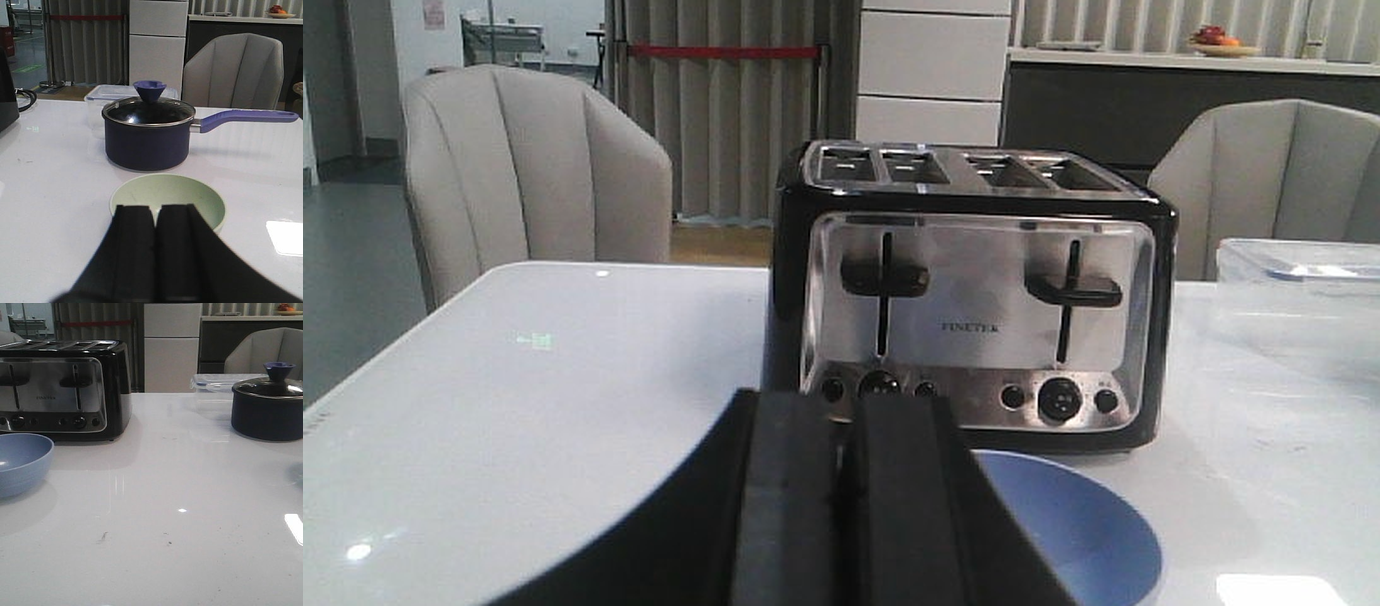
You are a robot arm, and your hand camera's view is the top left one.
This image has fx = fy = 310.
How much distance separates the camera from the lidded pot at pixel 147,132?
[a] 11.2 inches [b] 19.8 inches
[b] 19.8 inches
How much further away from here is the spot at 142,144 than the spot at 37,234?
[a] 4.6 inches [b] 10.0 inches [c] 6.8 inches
[a] 4.6 inches
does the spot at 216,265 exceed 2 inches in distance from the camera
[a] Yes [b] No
[a] Yes
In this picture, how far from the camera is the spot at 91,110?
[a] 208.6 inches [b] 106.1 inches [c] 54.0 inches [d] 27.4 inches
[d] 27.4 inches
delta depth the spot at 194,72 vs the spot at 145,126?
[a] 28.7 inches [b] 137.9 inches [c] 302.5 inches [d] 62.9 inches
[a] 28.7 inches
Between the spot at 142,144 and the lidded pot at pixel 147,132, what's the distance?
0.9 inches
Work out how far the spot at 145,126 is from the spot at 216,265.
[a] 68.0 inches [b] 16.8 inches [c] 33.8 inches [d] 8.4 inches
[b] 16.8 inches
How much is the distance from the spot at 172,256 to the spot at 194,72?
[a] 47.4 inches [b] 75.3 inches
[a] 47.4 inches
